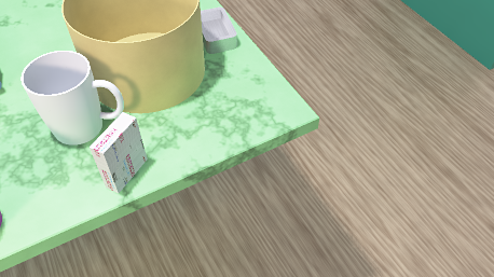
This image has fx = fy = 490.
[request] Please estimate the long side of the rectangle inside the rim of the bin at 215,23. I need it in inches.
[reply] 3.1
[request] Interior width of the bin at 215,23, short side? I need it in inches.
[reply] 1.7
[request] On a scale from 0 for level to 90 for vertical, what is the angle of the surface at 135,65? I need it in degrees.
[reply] 89
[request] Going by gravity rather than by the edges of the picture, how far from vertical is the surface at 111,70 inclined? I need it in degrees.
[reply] 1
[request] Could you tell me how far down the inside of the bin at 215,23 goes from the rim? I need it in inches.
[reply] 0.8
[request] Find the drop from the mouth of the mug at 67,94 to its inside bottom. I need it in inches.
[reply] 4.4
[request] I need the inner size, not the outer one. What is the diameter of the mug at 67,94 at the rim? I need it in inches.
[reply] 3.4
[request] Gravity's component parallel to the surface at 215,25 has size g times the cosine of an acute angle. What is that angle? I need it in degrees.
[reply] 88
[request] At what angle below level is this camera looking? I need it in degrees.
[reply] 51
